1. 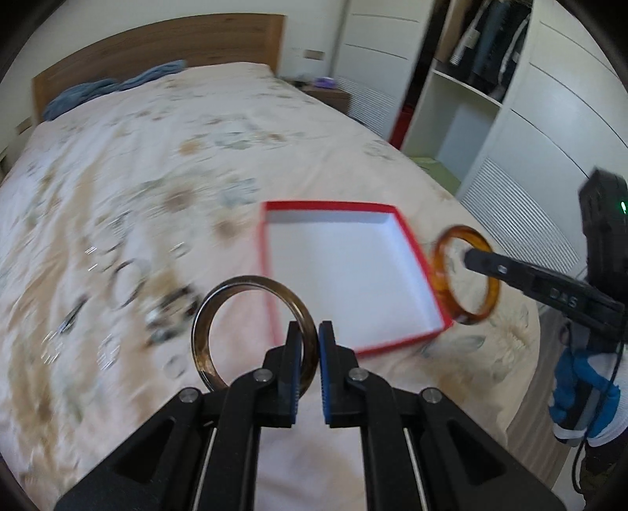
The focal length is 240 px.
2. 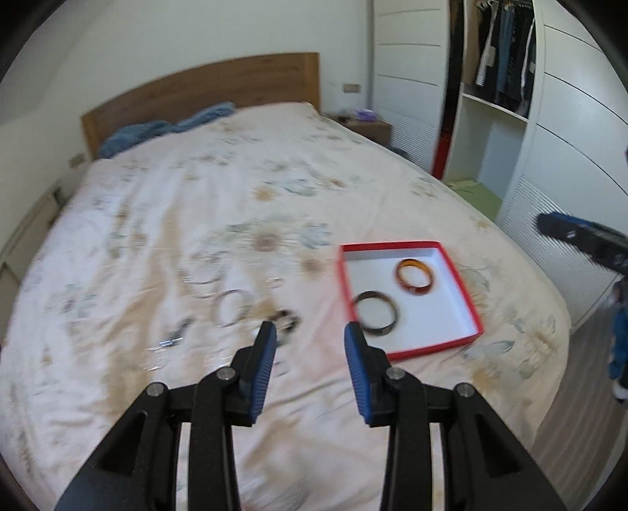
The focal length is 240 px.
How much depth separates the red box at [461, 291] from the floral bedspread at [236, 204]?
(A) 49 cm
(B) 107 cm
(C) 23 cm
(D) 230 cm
(C)
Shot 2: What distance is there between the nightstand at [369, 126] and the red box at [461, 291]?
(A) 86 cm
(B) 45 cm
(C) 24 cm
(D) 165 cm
(D)
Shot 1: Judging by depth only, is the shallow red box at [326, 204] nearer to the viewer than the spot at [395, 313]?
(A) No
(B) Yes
(A)
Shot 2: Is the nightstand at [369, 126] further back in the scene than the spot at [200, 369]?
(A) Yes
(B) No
(A)
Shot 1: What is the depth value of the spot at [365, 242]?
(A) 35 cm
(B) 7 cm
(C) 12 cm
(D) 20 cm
(A)
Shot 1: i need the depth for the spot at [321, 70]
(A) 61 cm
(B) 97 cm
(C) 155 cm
(C)
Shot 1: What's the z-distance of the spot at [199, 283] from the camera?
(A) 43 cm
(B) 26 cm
(B)
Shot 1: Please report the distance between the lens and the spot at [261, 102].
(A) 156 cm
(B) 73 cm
(B)
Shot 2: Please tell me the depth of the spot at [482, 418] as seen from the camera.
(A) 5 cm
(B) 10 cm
(A)
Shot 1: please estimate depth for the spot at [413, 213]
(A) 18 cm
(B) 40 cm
(B)
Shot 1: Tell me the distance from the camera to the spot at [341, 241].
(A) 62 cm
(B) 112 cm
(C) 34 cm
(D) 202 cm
(C)
